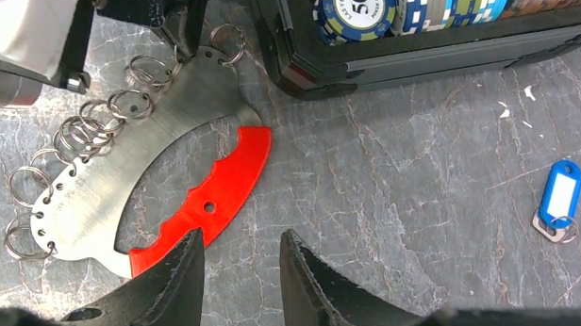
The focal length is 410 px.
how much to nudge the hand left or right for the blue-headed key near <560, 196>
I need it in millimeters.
Looks like 210 mm to the right.
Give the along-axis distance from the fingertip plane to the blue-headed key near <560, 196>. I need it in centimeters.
Around 8.5 cm forward.
